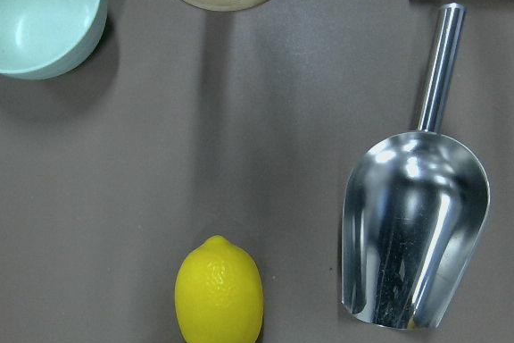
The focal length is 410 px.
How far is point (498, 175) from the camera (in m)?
0.33
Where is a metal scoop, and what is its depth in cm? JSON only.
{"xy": [418, 193], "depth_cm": 30.3}
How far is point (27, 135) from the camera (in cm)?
38.1
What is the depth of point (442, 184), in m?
0.30
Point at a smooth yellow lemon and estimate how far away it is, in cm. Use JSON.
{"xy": [219, 298], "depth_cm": 27.5}
